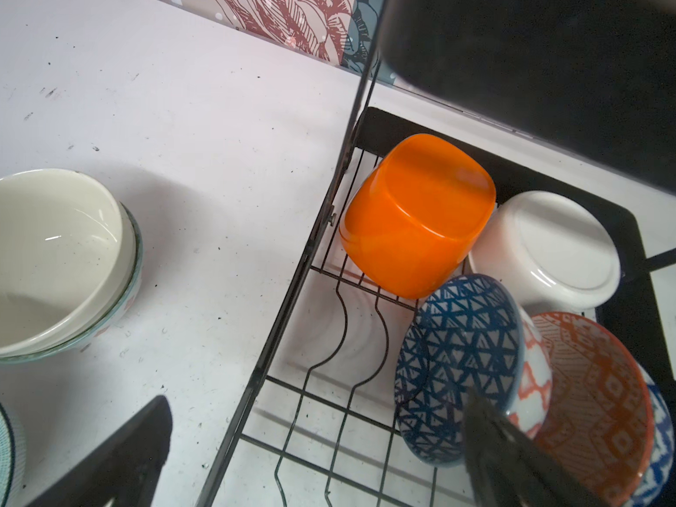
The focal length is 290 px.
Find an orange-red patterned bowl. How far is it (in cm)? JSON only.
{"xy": [594, 405], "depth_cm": 20.6}
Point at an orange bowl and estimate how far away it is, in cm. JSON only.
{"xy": [417, 216], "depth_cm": 20.1}
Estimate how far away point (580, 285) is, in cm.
22.8
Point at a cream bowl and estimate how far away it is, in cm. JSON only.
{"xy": [17, 256], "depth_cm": 21.5}
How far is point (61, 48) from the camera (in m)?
0.362
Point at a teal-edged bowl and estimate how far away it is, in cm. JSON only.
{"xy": [132, 288], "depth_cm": 19.9}
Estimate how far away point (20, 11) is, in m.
0.379
